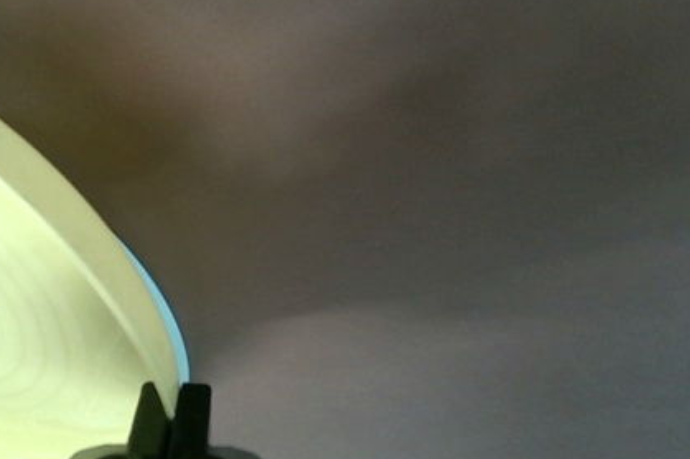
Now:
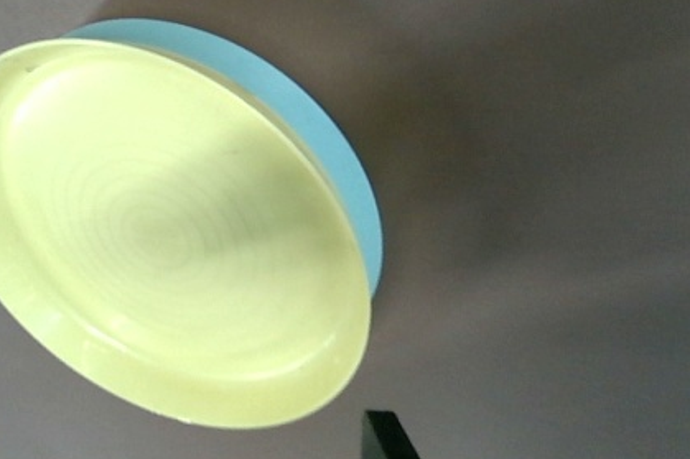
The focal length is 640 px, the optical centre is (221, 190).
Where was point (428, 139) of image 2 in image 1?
[219, 275]
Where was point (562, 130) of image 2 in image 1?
[338, 285]
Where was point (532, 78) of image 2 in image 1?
[306, 234]
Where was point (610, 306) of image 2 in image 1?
[399, 441]
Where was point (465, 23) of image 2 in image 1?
[238, 177]
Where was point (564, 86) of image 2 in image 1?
[335, 246]
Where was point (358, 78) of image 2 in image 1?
[146, 211]
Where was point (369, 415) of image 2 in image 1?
on the gripper
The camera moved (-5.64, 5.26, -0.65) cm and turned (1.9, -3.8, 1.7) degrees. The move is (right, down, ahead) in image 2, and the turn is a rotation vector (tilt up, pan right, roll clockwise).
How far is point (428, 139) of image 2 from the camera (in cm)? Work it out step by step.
Match in image 1: (219, 275)
Lens distortion: small
With the camera's turn undone = (219, 275) rotated by (-1.9, 3.8, -1.7) degrees = (264, 296)
Disparity in x = 264 - 428 = -164 px
Pixels from centre = 264 - 221 = 43 px
Depth = (focal length · move right - pixels from centre · move ahead) / disparity = (640 · (-5.64) - 43 · (-0.65)) / (-164) = (-3609.6 - (-27.95)) / (-164) = -3581.65 / (-164) = 21.8 cm
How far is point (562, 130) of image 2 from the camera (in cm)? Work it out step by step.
Match in image 1: (338, 285)
Lens distortion: small
With the camera's turn undone = (338, 285) rotated by (-1.9, 3.8, -1.7) degrees = (386, 304)
Disparity in x = 386 - 562 = -176 px
Pixels from centre = 386 - 221 = 165 px
Depth = (focal length · move right - pixels from centre · move ahead) / disparity = (640 · (-5.64) - 165 · (-0.65)) / (-176) = (-3609.6 - (-107.25)) / (-176) = -3502.35 / (-176) = 19.9 cm
